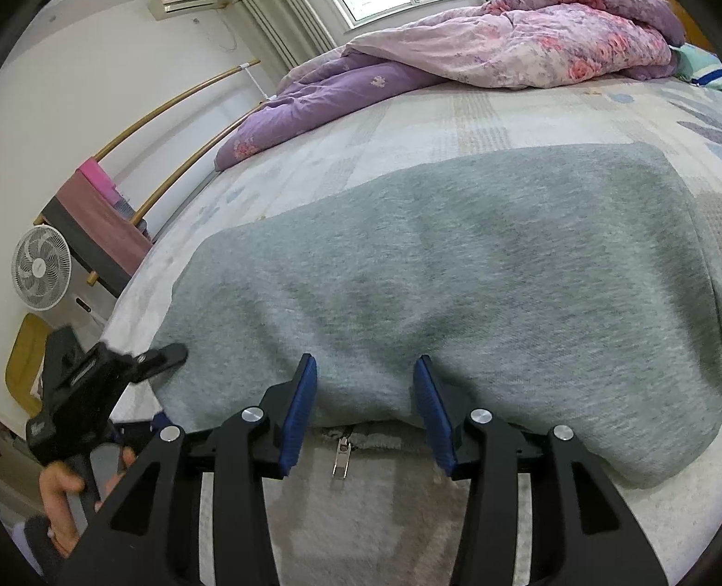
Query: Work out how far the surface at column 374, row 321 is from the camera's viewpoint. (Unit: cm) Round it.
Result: 13 centimetres.
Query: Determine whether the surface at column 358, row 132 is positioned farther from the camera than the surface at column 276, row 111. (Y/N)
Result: N.
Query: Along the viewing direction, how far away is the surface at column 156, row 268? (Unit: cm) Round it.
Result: 56 centimetres.
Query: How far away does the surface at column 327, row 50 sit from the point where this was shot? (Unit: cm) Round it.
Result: 210 centimetres.
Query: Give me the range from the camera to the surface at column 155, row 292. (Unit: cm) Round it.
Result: 47 centimetres.
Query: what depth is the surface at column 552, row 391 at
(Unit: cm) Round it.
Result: 8 centimetres.
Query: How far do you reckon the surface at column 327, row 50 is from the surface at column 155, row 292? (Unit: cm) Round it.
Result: 295 centimetres.
